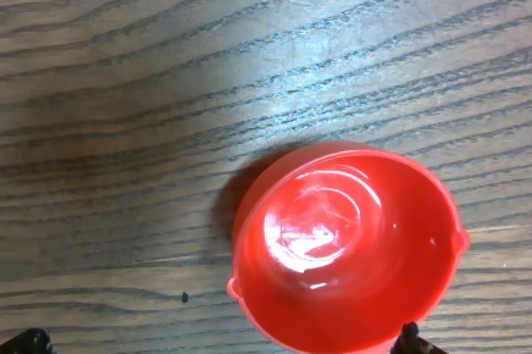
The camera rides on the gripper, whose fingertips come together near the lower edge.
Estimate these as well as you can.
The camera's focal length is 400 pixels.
shift to point the gripper at the scoop at 349,248 (cm; use signs: + is right and up): (+4, +0)
fingertips to the scoop at 349,248 along approach axis (cm): 5
